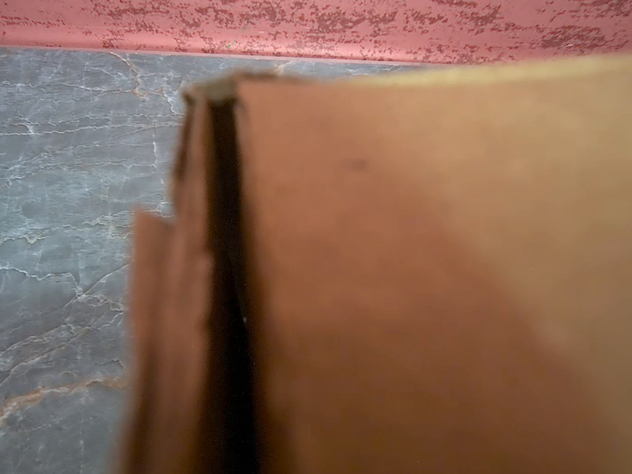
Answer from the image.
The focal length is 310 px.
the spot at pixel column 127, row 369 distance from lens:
0.151 meters
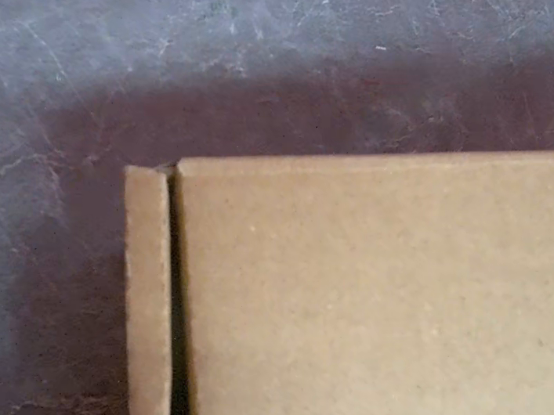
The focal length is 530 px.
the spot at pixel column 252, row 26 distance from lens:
0.211 meters
